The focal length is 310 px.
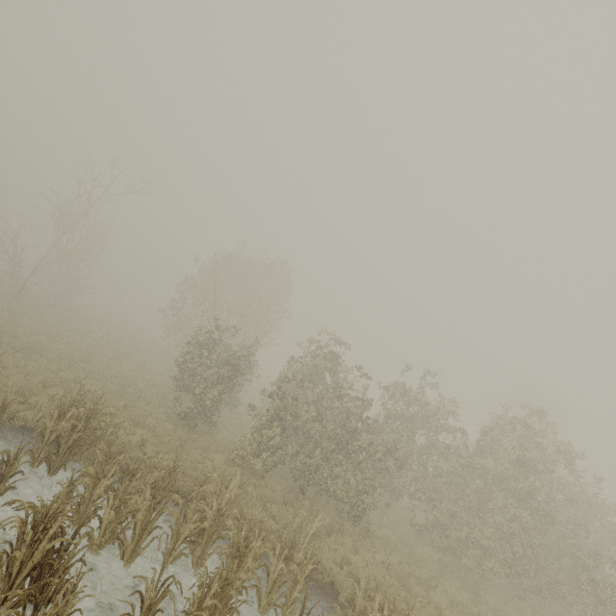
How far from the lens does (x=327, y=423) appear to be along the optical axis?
13.0 metres

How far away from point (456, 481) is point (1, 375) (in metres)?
17.7

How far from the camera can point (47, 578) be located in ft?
14.6

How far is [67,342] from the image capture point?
1809cm

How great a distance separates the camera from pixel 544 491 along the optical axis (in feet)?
39.4

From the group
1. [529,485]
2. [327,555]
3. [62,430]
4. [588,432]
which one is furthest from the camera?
[588,432]

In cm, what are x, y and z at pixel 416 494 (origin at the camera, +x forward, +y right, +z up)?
(1405, 494, -850)

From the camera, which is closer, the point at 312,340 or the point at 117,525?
the point at 117,525

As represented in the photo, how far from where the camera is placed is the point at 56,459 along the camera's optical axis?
763cm

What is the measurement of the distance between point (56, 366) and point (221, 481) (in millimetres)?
10453

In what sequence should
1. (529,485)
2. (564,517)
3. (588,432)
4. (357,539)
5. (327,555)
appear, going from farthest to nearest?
1. (588,432)
2. (564,517)
3. (529,485)
4. (357,539)
5. (327,555)

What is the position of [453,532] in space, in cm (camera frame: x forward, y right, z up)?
(1238, 586, -904)

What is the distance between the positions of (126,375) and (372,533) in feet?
49.7

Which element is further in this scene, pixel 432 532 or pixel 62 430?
pixel 432 532

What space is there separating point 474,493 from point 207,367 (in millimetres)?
13237

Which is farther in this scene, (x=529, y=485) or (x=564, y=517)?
(x=564, y=517)

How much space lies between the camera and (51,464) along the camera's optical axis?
7586mm

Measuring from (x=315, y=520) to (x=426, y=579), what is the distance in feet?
14.6

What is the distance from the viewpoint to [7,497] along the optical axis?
6.68m

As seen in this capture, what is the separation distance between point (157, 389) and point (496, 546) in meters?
16.9

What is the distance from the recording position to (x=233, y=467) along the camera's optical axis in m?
11.9

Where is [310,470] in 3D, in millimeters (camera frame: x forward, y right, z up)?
(11961, 93, -6298)
